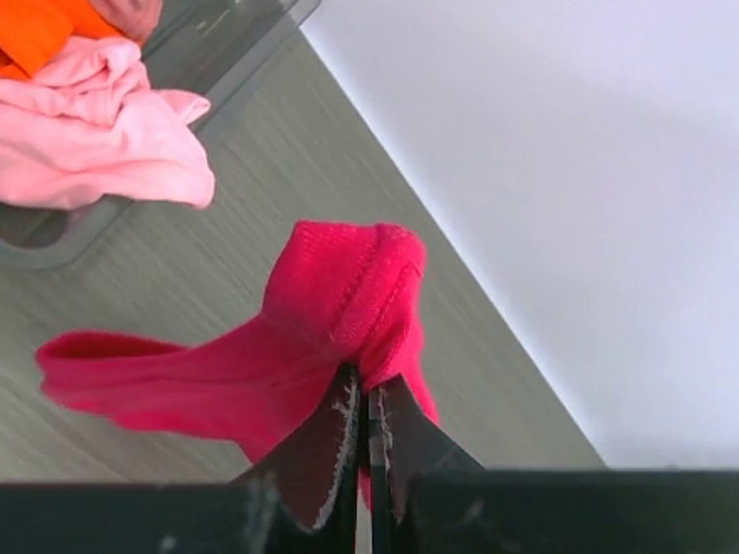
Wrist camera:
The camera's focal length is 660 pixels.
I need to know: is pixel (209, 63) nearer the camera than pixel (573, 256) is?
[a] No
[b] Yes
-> b
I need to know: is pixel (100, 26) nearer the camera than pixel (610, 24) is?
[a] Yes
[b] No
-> a
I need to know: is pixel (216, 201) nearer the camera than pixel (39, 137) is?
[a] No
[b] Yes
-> a
